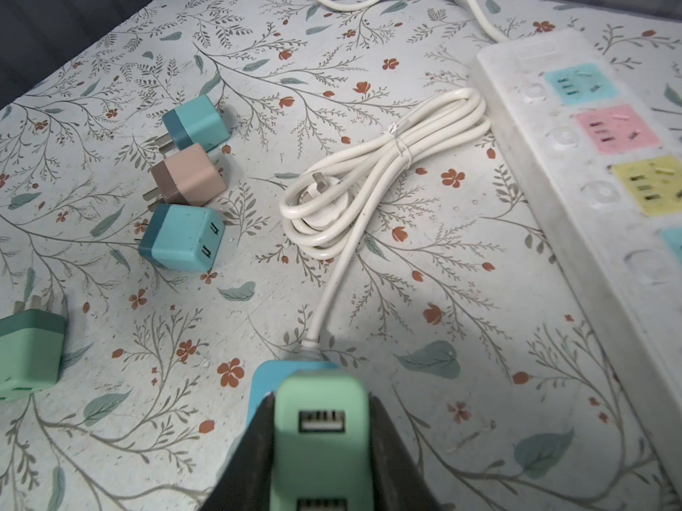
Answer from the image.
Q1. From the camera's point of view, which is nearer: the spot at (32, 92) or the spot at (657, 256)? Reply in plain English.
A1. I'd say the spot at (657, 256).

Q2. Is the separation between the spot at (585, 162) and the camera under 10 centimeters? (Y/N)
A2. N

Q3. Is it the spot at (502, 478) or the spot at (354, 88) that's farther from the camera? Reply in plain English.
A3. The spot at (354, 88) is deeper.

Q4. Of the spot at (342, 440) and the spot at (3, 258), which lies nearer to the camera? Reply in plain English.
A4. Going with the spot at (342, 440).

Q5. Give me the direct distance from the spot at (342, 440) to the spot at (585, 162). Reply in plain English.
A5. Close to 20.3 centimeters.

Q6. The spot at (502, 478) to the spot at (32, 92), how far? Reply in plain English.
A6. Just about 59.2 centimeters.

